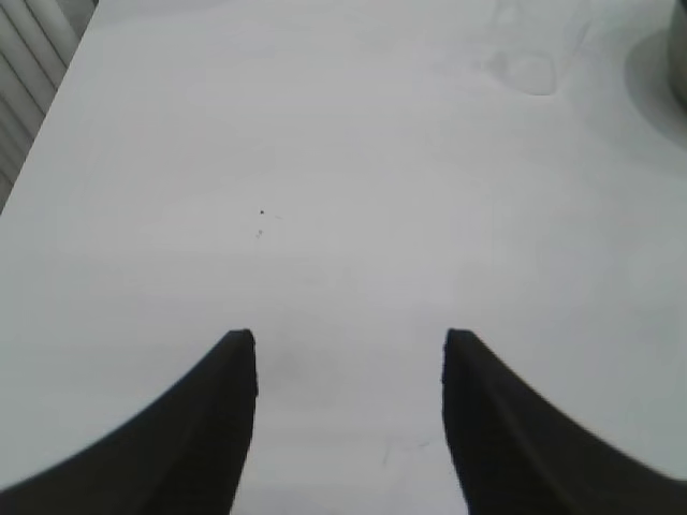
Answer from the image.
From this vantage point, how far off is the spot at pixel (554, 126)? Estimated at 497 millimeters.
If I'm looking through this camera, how far away is the spot at pixel (527, 112)? Its depth is about 508 millimeters.
farther from camera: the spot at pixel (400, 158) or the spot at pixel (360, 346)? the spot at pixel (400, 158)
Distance of the spot at pixel (315, 177) from camera < 600 millimeters? Yes
Any idea how far the spot at pixel (315, 177) is from the spot at pixel (527, 112)? approx 206 millimeters
What distance separates the spot at pixel (422, 180) from the spot at pixel (400, 158)? They're about 31 millimeters apart.
